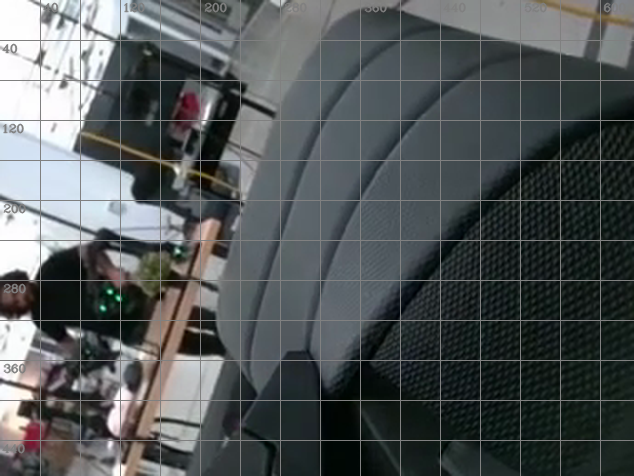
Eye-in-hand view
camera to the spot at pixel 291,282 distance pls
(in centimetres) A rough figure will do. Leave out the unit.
11
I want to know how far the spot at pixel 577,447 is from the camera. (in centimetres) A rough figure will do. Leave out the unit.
10
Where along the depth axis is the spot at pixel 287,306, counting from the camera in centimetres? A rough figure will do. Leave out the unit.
11
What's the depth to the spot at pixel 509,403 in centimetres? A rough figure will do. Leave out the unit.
11
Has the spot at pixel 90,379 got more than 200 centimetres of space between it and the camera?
Yes
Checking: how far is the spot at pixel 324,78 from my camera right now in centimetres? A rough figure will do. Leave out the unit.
12
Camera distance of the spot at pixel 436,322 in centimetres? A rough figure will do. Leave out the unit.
10
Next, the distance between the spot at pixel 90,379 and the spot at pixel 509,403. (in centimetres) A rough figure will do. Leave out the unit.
324
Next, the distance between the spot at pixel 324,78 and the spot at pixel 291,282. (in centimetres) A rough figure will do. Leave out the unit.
4
